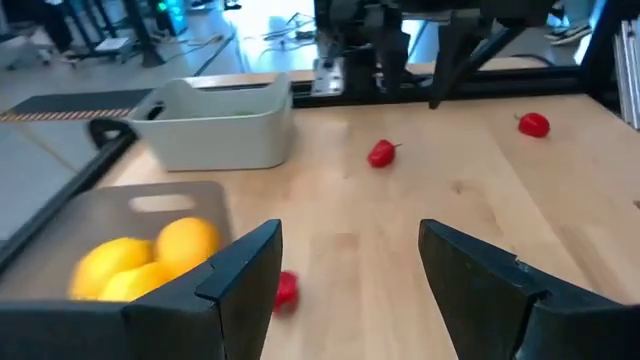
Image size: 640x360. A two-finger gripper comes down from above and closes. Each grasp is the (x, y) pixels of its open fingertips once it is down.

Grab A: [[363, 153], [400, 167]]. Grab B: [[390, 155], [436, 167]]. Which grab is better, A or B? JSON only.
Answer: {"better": "A", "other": "finger_hits_object"}

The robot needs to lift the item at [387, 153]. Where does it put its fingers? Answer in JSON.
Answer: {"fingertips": [[361, 149], [405, 169]]}

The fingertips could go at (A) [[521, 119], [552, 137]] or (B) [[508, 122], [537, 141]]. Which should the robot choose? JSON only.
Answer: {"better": "A", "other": "slips"}

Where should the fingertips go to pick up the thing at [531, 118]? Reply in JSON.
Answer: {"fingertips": [[509, 119], [559, 139]]}

